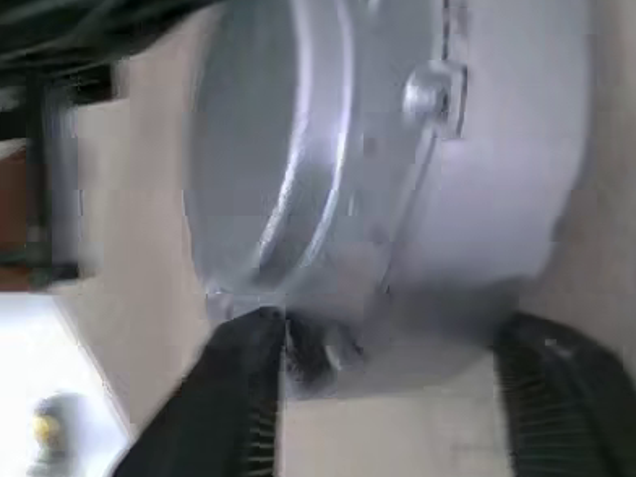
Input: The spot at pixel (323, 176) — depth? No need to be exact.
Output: 3in
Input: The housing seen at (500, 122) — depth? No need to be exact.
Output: 3in
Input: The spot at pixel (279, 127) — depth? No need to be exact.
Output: 4in
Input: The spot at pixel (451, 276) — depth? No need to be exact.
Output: 3in
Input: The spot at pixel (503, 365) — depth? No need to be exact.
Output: 3in
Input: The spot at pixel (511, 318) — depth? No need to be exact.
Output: 3in
